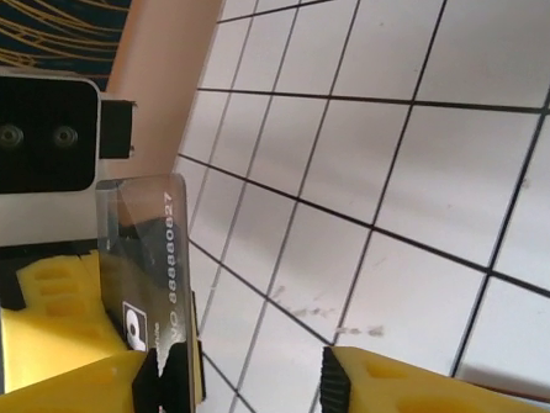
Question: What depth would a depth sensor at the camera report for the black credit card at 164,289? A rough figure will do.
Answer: 9 centimeters.

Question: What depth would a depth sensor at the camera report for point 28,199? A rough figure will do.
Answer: 17 centimeters.

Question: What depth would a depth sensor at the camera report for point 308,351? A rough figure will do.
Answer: 41 centimeters.

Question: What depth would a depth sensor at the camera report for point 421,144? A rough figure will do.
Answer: 36 centimeters.

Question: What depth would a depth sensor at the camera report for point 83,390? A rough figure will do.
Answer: 7 centimeters.

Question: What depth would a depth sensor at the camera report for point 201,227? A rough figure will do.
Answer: 61 centimeters.

